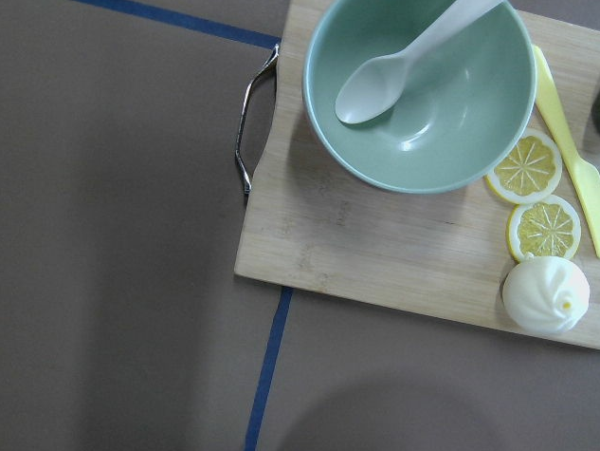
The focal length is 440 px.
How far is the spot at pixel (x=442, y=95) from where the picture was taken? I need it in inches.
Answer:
The spot at pixel (x=442, y=95) sits about 12.1in away.
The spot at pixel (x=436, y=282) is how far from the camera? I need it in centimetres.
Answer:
Its depth is about 34.0cm.
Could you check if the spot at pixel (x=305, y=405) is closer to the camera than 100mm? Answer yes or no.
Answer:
No.
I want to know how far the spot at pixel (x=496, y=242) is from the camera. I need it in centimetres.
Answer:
34.0cm from the camera.
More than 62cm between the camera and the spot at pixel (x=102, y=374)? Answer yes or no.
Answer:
No.
